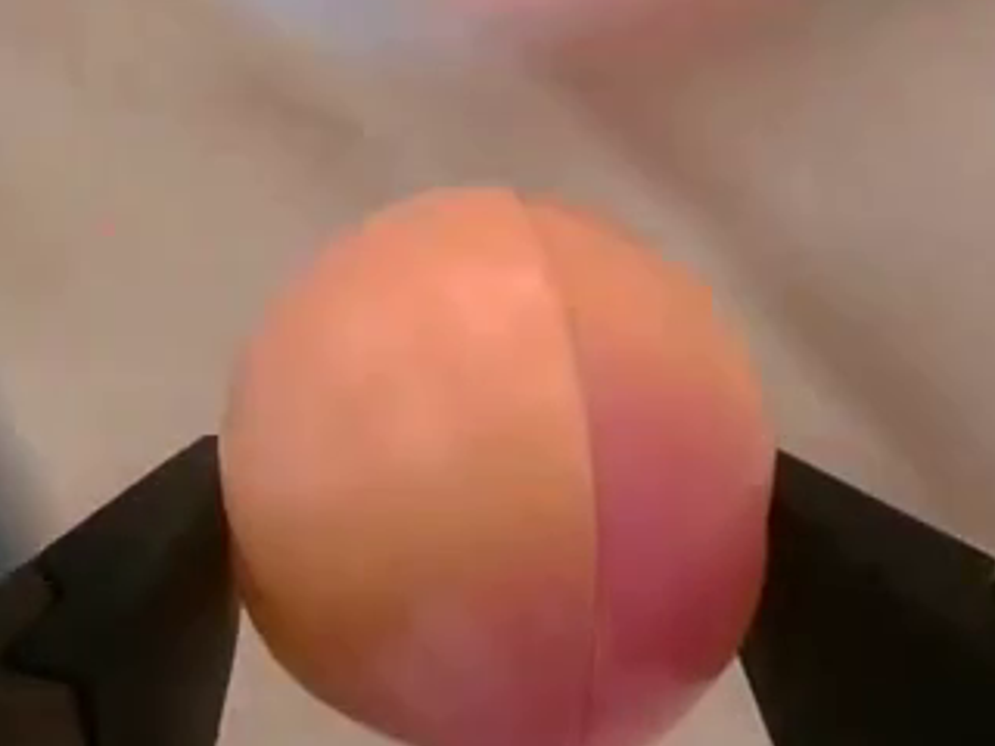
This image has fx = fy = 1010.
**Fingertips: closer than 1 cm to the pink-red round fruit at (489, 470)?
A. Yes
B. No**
B.

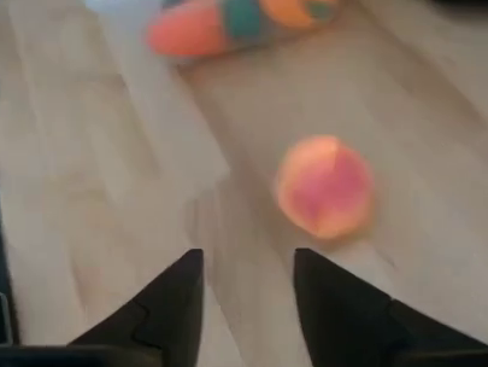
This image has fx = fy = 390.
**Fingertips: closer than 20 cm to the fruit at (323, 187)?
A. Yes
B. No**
A.

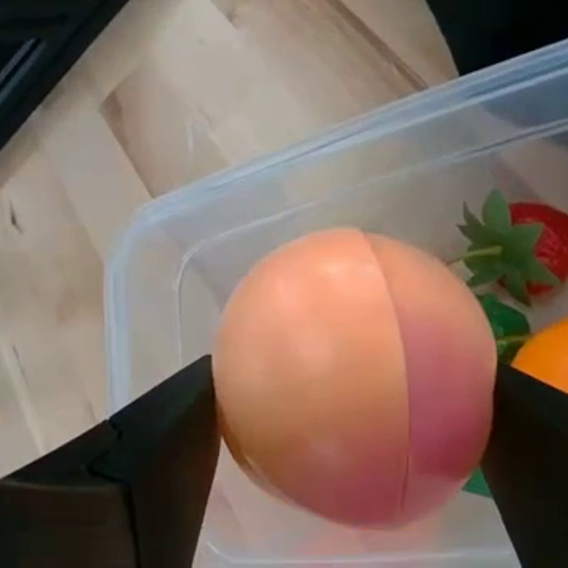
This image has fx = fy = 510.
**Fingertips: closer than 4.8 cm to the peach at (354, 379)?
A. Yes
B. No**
A.

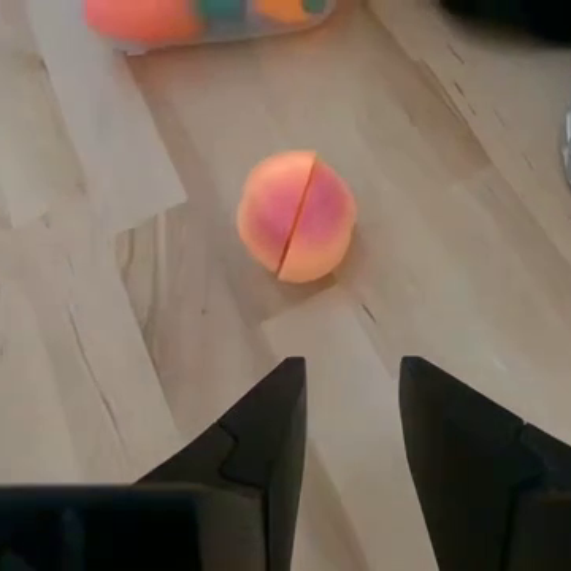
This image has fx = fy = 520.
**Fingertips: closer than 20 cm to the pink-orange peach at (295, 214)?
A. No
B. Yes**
B.

